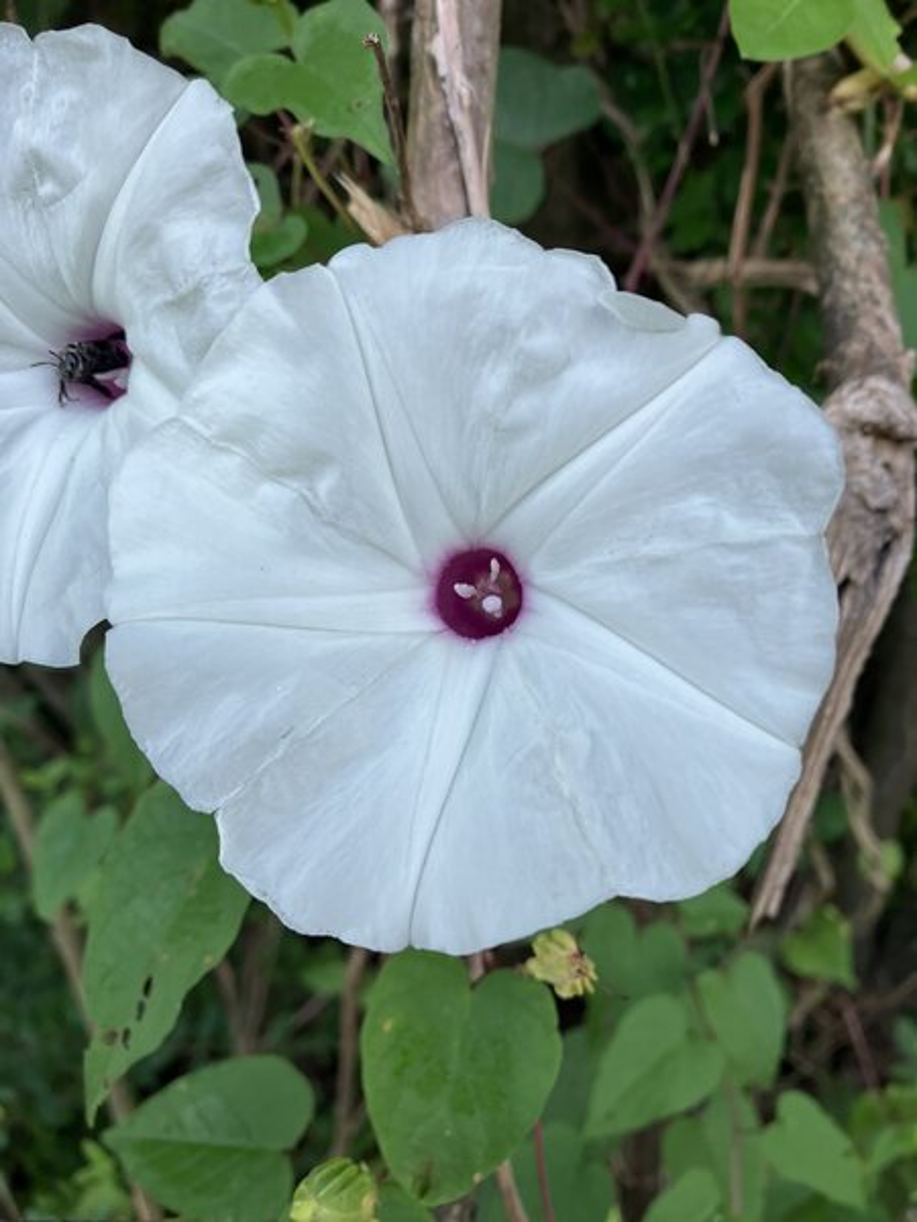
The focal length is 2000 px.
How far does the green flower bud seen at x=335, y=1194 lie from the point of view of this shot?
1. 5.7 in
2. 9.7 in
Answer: 2
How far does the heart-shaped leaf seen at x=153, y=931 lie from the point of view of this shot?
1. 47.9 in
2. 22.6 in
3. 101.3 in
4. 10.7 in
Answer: 4
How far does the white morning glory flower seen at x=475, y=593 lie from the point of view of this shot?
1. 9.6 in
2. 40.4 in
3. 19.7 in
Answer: 1
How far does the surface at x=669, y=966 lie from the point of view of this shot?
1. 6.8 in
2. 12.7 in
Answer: 2
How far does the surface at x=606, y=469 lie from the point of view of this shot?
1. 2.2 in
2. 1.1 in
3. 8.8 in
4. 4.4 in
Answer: 3
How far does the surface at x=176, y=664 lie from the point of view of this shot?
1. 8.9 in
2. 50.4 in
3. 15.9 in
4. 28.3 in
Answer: 1
